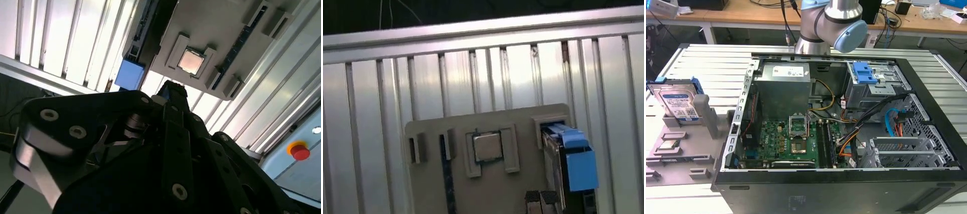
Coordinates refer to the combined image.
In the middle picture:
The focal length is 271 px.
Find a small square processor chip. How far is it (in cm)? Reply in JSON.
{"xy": [487, 145], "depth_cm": 32.7}
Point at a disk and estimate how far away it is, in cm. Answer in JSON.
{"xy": [577, 161], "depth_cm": 18.8}
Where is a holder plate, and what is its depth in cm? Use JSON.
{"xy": [483, 206], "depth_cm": 33.5}
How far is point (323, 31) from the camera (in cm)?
117.3
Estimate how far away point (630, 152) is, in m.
0.350
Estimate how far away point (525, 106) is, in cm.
34.8
